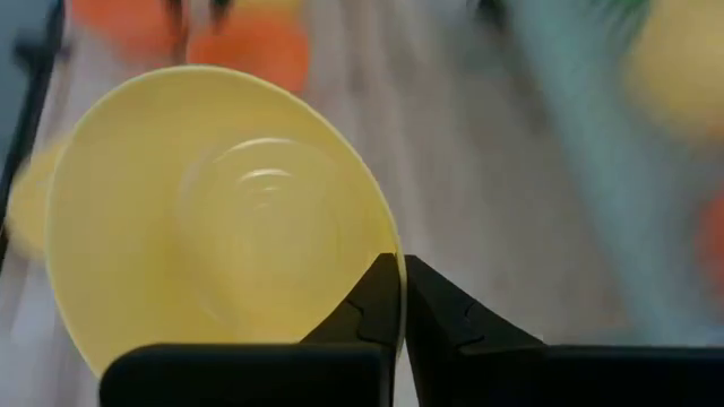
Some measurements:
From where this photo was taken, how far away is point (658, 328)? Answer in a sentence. That's 305 mm.
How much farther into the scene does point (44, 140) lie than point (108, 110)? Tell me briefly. Around 253 mm deeper.
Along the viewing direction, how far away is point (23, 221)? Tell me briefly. Around 291 mm.
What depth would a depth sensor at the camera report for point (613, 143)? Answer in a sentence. I'd estimate 378 mm.
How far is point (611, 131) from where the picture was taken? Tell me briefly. Roughly 384 mm.
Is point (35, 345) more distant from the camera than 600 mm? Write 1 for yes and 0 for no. 0
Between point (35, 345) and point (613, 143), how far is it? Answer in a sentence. They're about 560 mm apart.
